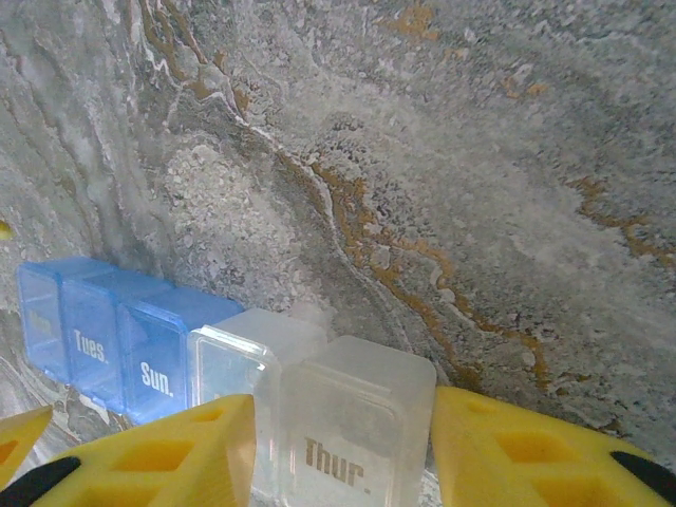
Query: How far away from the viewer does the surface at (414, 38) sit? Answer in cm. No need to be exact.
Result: 8 centimetres.
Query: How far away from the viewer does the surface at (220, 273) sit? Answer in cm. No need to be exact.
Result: 12 centimetres.
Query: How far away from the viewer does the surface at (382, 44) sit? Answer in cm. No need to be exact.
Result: 9 centimetres.
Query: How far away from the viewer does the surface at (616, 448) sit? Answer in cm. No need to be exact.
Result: 6 centimetres.
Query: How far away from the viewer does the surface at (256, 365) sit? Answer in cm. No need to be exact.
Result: 9 centimetres.
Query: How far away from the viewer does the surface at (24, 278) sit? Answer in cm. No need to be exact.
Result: 14 centimetres.
